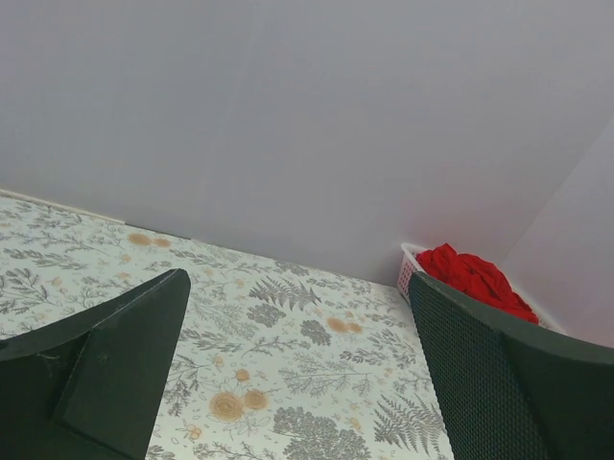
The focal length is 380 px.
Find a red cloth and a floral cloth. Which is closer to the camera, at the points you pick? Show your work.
Red cloth: pixel (472, 275), depth ≈ 82.0 cm
Floral cloth: pixel (299, 364), depth ≈ 56.1 cm
Compare the depths: 56.1 < 82.0
Answer: floral cloth
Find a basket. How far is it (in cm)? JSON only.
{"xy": [408, 259], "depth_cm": 85.6}
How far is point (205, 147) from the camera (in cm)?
68.9
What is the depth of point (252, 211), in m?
0.777
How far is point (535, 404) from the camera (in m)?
0.070
